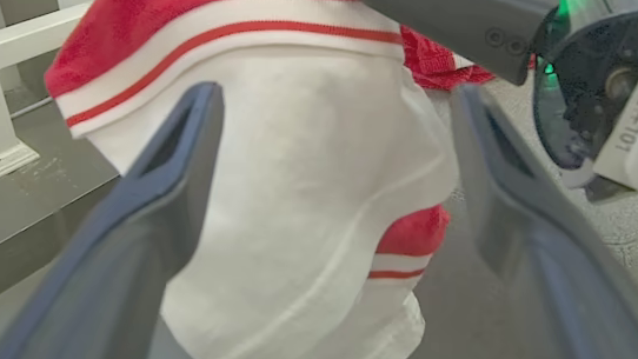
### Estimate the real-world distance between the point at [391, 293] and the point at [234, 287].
I get 2.5 inches.

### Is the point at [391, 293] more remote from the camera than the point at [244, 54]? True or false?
True.

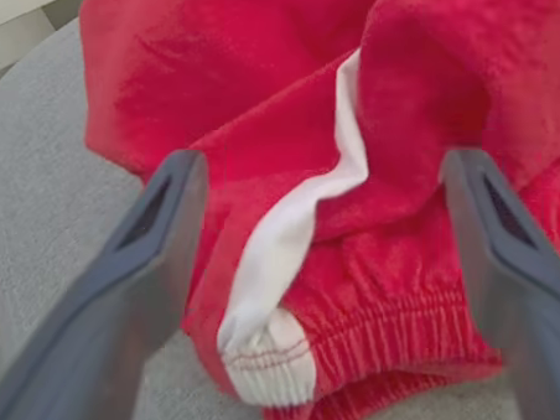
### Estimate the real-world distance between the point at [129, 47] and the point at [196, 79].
I get 0.8 inches.

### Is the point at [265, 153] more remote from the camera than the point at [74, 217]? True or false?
False.

